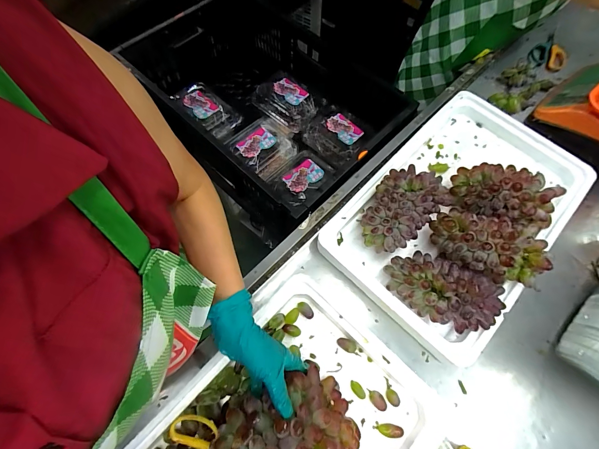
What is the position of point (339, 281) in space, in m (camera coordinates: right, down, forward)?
(0.071, 0.102, 0.533)

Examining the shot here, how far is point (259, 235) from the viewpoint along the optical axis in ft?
4.89

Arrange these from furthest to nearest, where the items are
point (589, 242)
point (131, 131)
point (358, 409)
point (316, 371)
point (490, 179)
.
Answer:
point (589, 242)
point (490, 179)
point (358, 409)
point (316, 371)
point (131, 131)

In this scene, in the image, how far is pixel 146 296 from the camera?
0.21m

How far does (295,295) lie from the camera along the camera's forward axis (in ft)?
1.62

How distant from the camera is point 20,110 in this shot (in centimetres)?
13.3

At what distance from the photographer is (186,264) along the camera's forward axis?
0.27 meters

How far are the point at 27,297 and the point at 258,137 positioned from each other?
67.6 centimetres

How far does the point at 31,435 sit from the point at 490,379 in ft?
1.90

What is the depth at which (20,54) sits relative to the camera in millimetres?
127

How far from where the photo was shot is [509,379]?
49.4 cm

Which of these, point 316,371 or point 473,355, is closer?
point 316,371

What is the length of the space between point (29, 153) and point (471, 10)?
873mm

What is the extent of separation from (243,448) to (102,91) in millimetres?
365

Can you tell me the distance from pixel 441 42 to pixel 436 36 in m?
0.02

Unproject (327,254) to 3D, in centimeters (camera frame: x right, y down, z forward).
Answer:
(5.0, 5.3, 53.5)

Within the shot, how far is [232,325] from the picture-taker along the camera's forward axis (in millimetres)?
334

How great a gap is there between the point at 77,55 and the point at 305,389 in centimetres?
38.4

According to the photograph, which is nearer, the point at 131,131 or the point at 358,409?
the point at 131,131

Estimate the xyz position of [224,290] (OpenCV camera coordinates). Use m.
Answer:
(-0.090, 0.078, 0.356)

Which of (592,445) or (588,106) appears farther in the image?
(588,106)

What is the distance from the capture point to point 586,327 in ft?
1.54

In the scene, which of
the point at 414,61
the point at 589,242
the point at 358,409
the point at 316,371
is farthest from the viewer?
the point at 414,61
